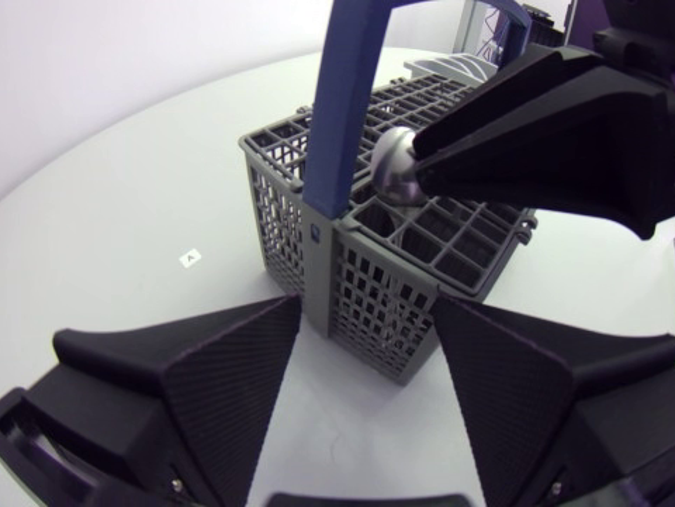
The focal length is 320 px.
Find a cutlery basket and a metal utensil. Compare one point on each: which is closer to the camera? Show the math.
Cutlery basket: at (283, 211), depth ≈ 15.8 cm
Metal utensil: at (393, 166), depth ≈ 12.5 cm
Compare the depths: 12.5 < 15.8
Answer: metal utensil
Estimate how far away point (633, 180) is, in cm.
6.9
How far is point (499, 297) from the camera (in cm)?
25.6
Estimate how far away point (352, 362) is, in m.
0.203
